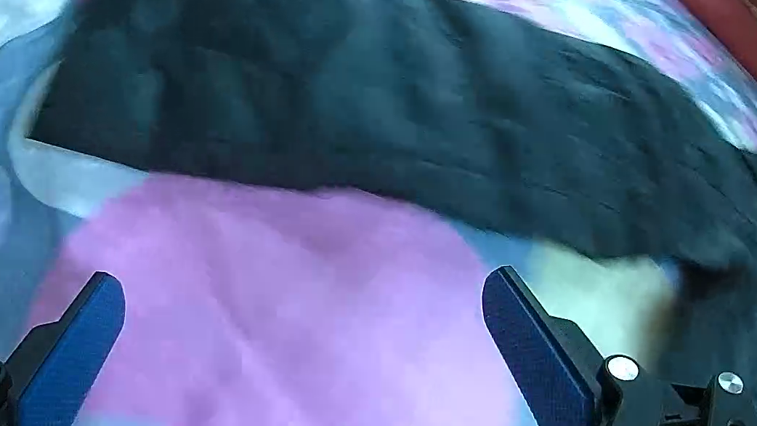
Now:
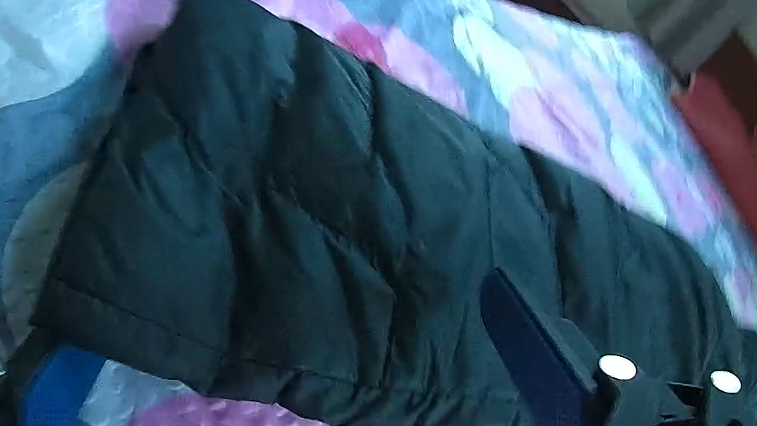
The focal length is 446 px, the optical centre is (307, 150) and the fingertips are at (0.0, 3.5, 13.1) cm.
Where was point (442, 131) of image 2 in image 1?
out of view
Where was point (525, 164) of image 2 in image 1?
[425, 4]
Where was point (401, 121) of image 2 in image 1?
out of view
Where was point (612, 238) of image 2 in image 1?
[532, 49]
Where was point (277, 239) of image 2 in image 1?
[195, 68]
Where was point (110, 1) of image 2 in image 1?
out of view
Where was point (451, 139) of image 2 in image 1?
out of view
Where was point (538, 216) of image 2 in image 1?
[444, 38]
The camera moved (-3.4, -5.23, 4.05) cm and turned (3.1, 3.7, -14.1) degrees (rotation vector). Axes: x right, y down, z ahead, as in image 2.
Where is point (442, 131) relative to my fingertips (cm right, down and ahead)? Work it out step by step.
In image 1: out of view, so can't triangulate
Depth: about 14.9 cm
Right of the camera: about 4.7 cm
Down from the camera: about -0.6 cm
From the fingertips = (right, down, depth) - fingertips = (4.7, -0.6, 14.9) - (0.0, 3.5, 13.1) = (4.7, -4.1, 1.8) cm
Is that point where the fingertips would close? no
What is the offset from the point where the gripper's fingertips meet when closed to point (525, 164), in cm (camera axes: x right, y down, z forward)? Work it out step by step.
In image 1: (425, 4)
Lens distortion: too large to triangulate
Depth: about 17.4 cm
Right of the camera: about 9.3 cm
Down from the camera: about 0.6 cm
From the fingertips = (right, down, depth) - fingertips = (9.3, 0.6, 17.4) - (0.0, 3.5, 13.1) = (9.3, -2.9, 4.3) cm
Is that point where the fingertips would close? no
